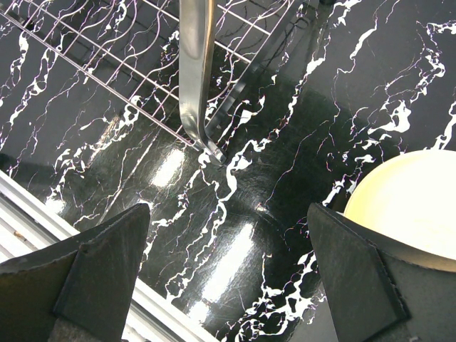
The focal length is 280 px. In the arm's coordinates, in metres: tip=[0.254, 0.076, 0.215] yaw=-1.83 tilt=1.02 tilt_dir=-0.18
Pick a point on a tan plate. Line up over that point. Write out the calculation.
Tan plate: pixel (404, 201)
Spot straight below the gripper: (250, 213)
Gap right in the image ≈ 0.177 m
Gap up in the image ≈ 0.011 m
Image right, in the arm's axes = (cos(yaw), sin(yaw)) = (cos(-1.83), sin(-1.83)) = (-0.256, -0.967)
Image up, in the arm's axes = (-sin(yaw), cos(yaw)) = (0.967, -0.256)
Move = gap right × image right + gap up × image up = 0.177 × (-0.256, -0.967) + 0.011 × (0.967, -0.256) = (-0.035, -0.174) m
Target = tip + move = (0.254, 0.076) + (-0.035, -0.174) = (0.219, -0.098) m
Distance to move = √((-0.035)² + (-0.174)²) = 0.177 m
Lined up before moving (within 0.02 m)? 0.177 ≥ 0.02, so no
